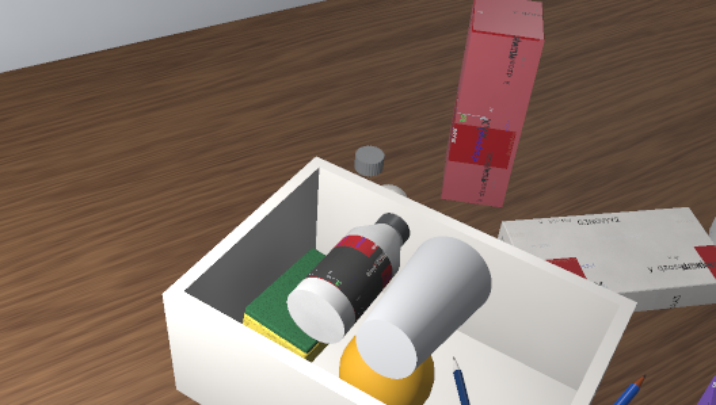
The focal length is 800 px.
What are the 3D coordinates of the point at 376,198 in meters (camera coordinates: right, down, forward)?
(0.016, -0.003, 0.693)

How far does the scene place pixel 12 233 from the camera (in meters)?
0.79

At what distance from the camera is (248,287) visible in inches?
27.03

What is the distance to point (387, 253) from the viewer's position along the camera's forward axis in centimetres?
62.9

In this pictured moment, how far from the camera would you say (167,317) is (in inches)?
23.90

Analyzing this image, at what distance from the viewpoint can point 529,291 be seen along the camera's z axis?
65.6 cm

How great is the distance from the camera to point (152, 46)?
105.8 cm

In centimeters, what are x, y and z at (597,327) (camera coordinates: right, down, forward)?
(19.2, 10.0, 63.7)

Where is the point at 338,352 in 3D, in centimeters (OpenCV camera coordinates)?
(-1.7, 13.3, 70.5)

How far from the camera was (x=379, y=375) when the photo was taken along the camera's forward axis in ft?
2.00

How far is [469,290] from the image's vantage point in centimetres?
61.3

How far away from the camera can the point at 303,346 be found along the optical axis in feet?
2.00
